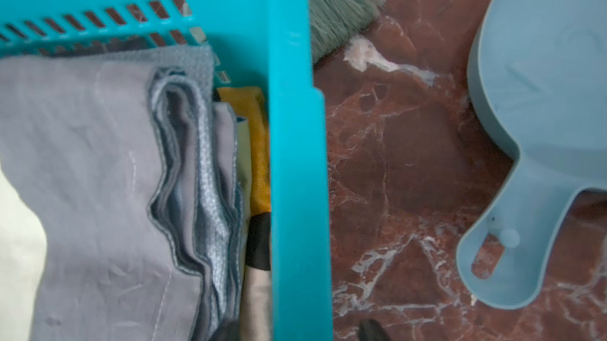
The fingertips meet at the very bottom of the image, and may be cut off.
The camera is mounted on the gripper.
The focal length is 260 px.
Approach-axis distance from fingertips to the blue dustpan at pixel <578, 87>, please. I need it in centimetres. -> About 10.3 centimetres along the axis.
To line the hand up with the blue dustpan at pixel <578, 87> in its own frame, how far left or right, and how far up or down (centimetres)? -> It's 16.8 centimetres right and 6.5 centimetres up in the gripper's frame.
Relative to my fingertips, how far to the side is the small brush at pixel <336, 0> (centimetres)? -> 2.4 centimetres right, roughly.
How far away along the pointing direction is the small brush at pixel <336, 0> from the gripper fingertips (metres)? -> Approx. 0.156 metres.
